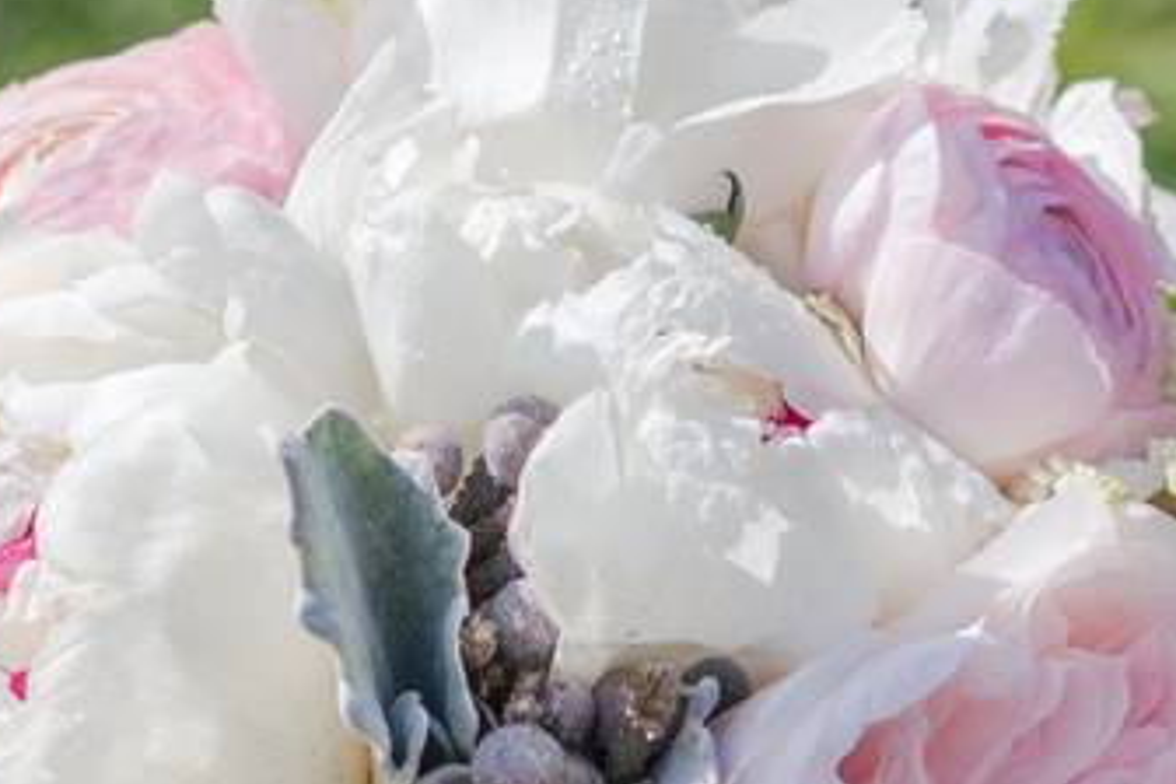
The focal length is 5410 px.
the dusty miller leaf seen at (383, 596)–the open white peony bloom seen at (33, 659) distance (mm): 44
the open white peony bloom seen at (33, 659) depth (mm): 655
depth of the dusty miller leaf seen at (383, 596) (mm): 649
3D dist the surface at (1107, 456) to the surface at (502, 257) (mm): 85
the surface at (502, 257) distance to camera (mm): 672
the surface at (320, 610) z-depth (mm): 632
